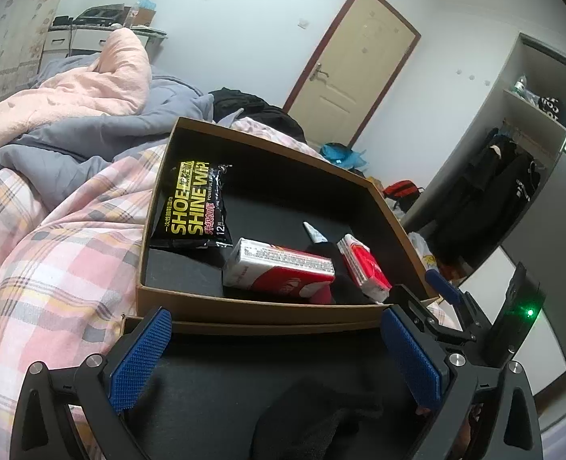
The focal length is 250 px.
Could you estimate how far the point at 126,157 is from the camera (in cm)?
29.9

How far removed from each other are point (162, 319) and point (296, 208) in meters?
0.326

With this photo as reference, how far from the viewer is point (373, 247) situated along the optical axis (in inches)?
15.41

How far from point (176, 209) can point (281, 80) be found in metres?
2.184

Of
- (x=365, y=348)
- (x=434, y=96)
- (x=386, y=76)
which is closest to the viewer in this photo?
(x=365, y=348)

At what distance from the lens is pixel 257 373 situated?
0.181 metres

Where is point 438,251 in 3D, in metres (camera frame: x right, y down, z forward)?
(1.055, 0.139, 1.442)

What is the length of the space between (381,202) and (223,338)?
325 millimetres

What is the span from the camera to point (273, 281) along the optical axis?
0.777ft

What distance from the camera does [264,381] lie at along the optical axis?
178mm

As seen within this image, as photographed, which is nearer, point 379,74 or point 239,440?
point 239,440

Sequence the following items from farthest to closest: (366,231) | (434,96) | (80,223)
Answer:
(434,96) > (366,231) > (80,223)

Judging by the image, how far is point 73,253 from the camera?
15.3 centimetres

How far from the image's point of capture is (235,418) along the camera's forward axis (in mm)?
142

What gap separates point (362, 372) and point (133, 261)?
26.0 cm

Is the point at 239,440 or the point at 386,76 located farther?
the point at 386,76

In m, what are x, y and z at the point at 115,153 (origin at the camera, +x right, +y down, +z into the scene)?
(-0.268, -0.126, 0.320)

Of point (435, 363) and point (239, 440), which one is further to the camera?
point (239, 440)

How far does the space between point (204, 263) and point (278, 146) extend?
18.9 cm

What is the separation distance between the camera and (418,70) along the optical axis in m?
1.912

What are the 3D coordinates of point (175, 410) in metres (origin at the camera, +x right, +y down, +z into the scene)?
(-0.074, 0.126, 0.127)

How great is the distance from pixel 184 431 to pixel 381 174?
248.7 cm

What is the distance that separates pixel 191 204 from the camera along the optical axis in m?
0.249
